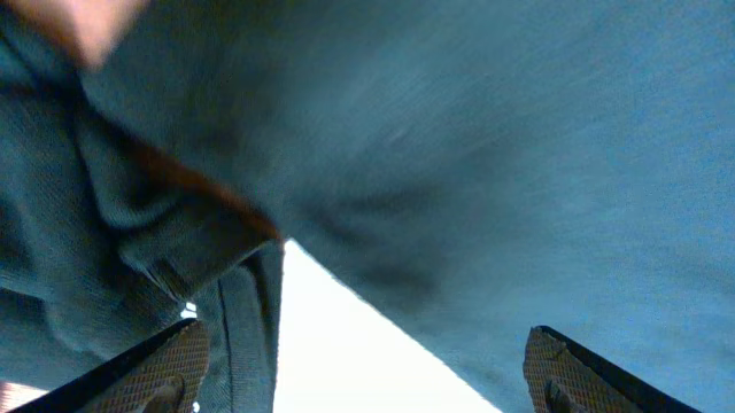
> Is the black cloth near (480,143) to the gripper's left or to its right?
right
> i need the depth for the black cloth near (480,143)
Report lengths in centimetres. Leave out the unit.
11.8
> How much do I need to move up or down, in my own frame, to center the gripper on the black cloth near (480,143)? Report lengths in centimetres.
up by 3.8
